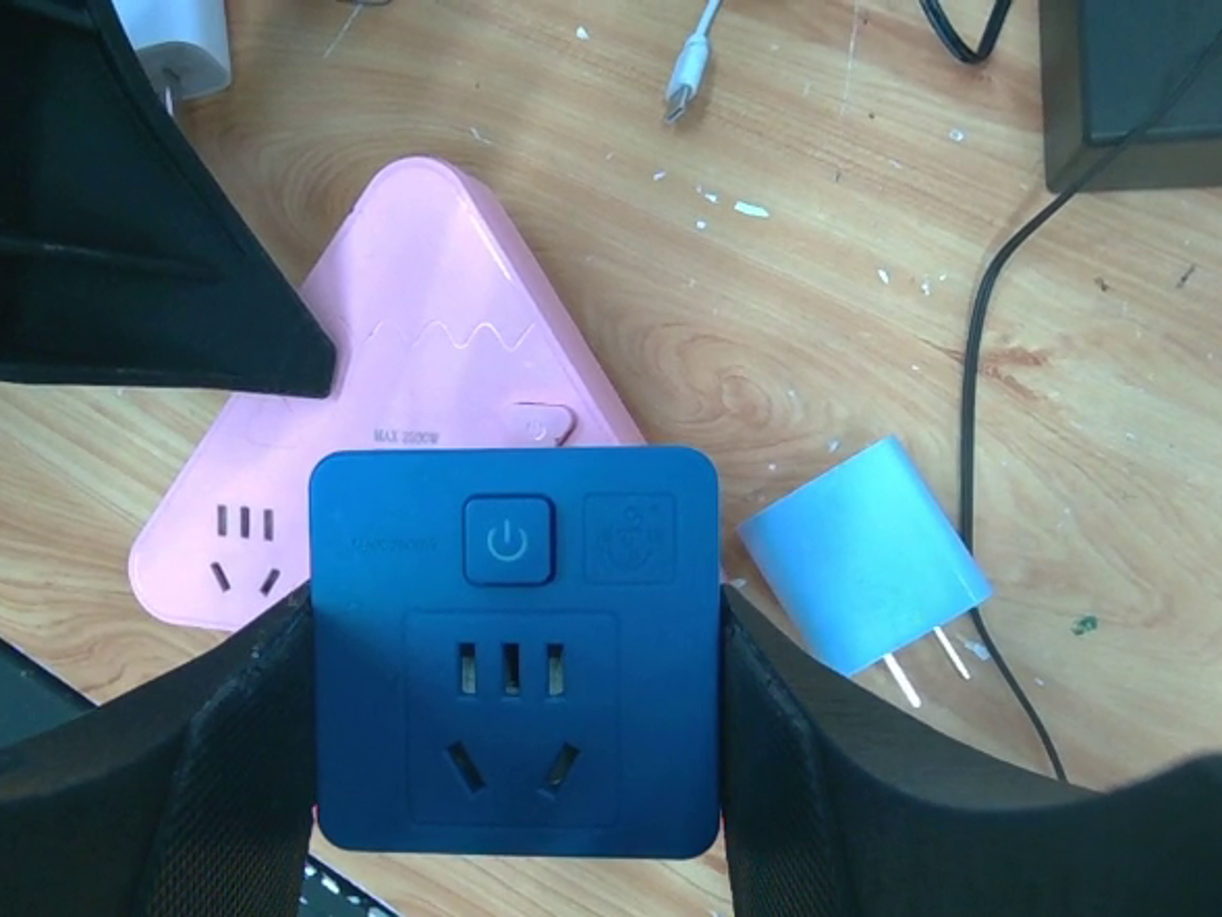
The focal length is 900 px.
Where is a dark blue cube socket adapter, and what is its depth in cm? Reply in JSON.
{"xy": [515, 565], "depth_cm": 12.3}
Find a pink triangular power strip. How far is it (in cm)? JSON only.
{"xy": [474, 374], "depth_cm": 20.3}
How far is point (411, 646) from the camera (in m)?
0.125
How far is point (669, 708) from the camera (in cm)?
12.3
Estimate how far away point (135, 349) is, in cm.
17.8
